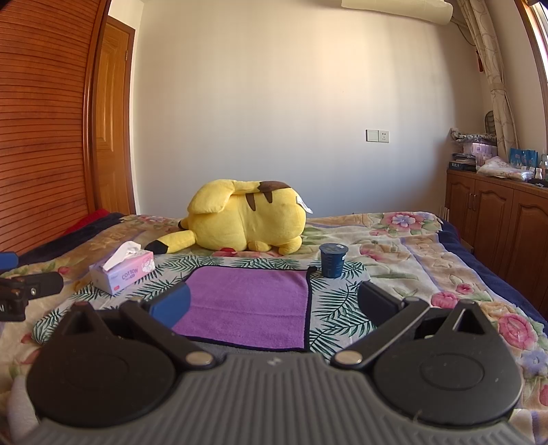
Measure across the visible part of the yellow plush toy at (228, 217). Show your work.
Physical size ≈ 21.5 cm
Edge pixels: (228, 179), (228, 247)
Size in pixels = 247 - 179 = 68 px
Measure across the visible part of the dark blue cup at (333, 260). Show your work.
Physical size ≈ 8.2 cm
Edge pixels: (333, 243), (333, 278)
Size in pixels = 278 - 243 = 35 px
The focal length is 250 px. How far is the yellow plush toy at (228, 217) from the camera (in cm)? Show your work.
Distance = focal length × physical size / size in pixels = 250 × 21.5 / 68 = 79.0 cm
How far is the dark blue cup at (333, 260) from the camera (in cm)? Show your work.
Distance = focal length × physical size / size in pixels = 250 × 8.2 / 35 = 58.6 cm
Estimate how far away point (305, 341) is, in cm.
36.0
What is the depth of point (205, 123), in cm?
171.8
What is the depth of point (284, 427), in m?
0.036
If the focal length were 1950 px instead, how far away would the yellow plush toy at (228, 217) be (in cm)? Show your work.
Distance = focal length × physical size / size in pixels = 1950 × 21.5 / 68 = 616.5 cm
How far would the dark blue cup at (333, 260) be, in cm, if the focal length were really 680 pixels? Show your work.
Distance = focal length × physical size / size in pixels = 680 × 8.2 / 35 = 159.3 cm
